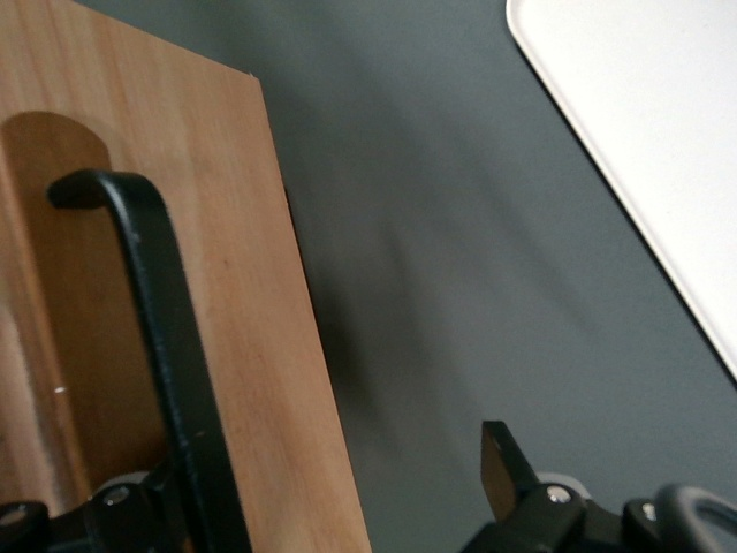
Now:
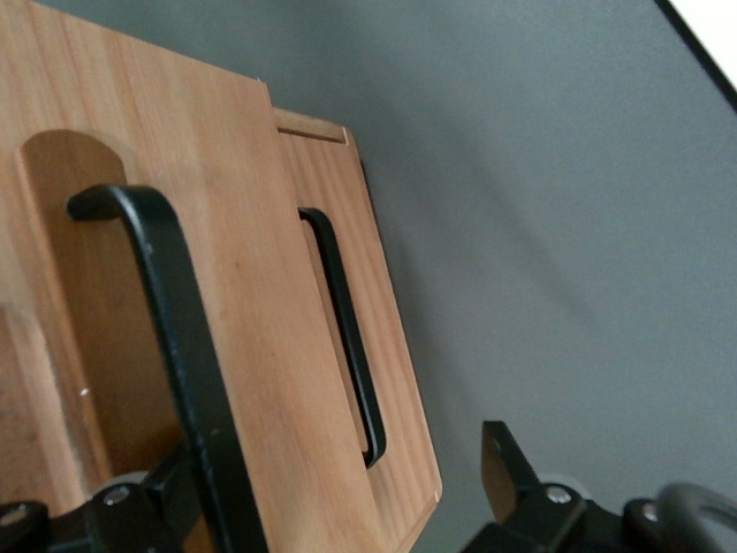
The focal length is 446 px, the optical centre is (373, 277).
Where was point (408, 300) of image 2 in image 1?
[324, 319]
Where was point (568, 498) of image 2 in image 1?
on the gripper
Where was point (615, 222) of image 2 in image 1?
[497, 255]
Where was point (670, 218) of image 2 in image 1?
[542, 253]
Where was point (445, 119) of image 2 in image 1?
[354, 154]
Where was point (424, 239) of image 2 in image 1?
[337, 263]
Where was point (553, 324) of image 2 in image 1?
[447, 345]
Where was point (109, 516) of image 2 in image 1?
on the gripper
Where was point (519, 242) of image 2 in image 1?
[418, 269]
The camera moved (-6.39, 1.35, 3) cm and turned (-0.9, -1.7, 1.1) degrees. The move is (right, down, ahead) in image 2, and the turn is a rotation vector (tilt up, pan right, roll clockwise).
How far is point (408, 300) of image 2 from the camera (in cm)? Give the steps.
Same point in image 1: (324, 319)
Lens distortion: small
With the camera's turn undone = (324, 319) rotated by (0.9, 1.7, -1.1) degrees = (338, 313)
Parallax in x = 338 − 408 = -70 px
Pixels from centre = 338 − 373 = -35 px
Depth = (focal length × move right − pixels from centre × move ahead) / parallax = (446 × (-6.39) − (-35) × 3) / (-70) = (-2849.94 − (-105)) / (-70) = -2744.94 / (-70) = 39.2 cm
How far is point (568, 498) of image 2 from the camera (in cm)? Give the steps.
Same point in image 1: it moves with the camera, so can't triangulate
Depth ≈ 9.3 cm
